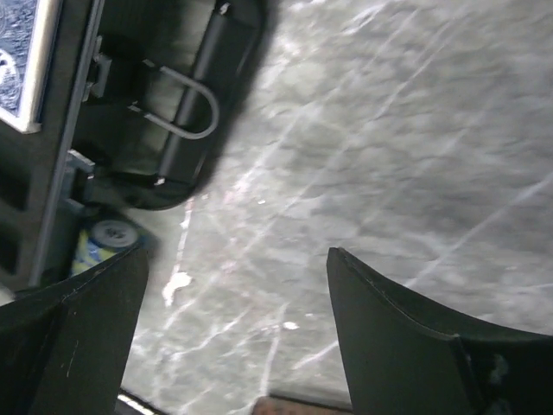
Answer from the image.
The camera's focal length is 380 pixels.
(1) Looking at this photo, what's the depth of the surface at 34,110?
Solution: ~17.2 cm.
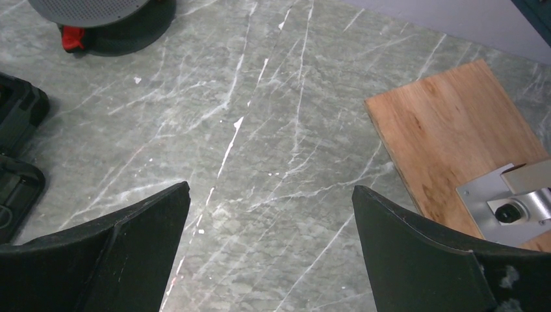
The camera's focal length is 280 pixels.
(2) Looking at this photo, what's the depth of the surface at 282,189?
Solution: ~40.2 cm.
